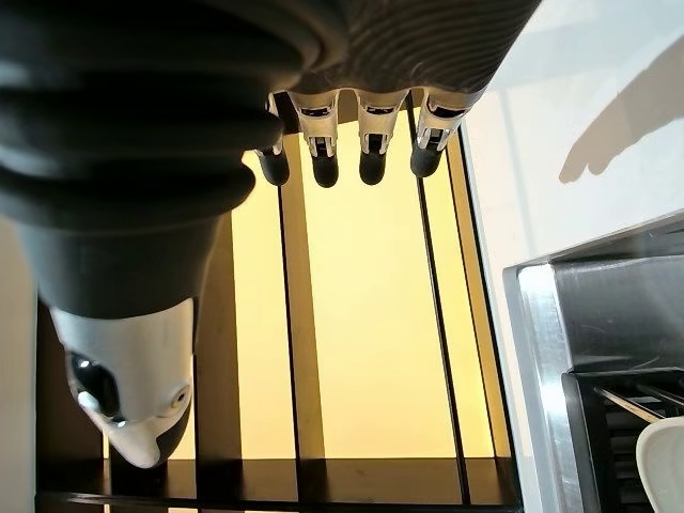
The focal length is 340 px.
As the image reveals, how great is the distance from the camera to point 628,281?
0.760ft

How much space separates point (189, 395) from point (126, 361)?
0.015 meters

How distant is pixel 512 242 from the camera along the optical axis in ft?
1.076

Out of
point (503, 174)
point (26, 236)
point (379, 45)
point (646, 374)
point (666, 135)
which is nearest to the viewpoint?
point (26, 236)

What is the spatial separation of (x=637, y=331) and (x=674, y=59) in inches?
7.20

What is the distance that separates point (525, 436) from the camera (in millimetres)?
320

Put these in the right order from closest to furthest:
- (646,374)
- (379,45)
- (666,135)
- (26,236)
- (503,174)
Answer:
(26,236)
(379,45)
(666,135)
(646,374)
(503,174)

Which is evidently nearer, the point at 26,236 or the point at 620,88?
the point at 26,236

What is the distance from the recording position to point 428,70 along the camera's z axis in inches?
3.13

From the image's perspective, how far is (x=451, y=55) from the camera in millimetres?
75

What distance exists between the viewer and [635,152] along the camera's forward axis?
0.552 feet

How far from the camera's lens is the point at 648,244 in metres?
0.180

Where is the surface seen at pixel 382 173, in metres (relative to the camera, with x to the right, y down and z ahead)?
(0.026, -0.046, 0.156)

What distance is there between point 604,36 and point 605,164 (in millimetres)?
68

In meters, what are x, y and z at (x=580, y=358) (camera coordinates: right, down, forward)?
(0.204, 0.069, 0.272)

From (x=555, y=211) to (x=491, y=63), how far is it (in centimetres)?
21.5

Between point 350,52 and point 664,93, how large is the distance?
166mm

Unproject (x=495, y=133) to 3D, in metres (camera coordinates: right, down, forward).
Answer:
(0.174, -0.144, 0.350)

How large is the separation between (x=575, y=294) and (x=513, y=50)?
8.52 inches

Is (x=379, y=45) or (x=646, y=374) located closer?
(x=379, y=45)

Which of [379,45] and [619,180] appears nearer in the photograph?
[379,45]

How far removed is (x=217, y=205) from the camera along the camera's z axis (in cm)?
5.5

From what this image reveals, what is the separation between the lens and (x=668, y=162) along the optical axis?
148mm
